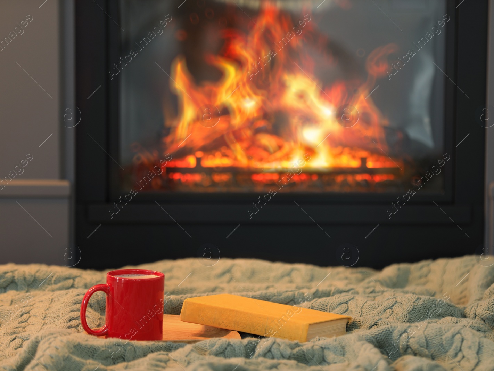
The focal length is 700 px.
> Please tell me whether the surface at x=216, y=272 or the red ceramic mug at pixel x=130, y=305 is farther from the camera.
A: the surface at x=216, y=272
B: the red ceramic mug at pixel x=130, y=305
A
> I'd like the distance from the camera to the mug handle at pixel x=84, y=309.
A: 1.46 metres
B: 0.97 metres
B
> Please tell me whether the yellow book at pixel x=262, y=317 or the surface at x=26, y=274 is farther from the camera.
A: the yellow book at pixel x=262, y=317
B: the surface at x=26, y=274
B
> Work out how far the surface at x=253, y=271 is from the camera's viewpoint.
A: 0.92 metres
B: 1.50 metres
B
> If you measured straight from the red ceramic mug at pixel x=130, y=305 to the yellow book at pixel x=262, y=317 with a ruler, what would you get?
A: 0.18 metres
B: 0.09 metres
A
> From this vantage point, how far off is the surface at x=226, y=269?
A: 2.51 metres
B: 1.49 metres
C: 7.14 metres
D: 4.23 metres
B
